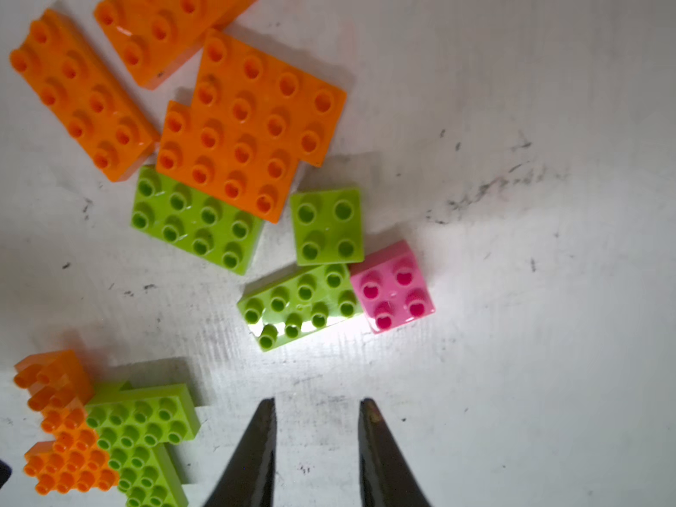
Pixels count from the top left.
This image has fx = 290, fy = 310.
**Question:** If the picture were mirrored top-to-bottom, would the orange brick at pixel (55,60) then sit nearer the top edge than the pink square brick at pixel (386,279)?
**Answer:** No.

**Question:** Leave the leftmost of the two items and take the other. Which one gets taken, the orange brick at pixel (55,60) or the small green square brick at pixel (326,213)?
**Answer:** The small green square brick.

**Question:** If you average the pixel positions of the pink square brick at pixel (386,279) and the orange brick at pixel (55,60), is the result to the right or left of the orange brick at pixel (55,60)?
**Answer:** Right.

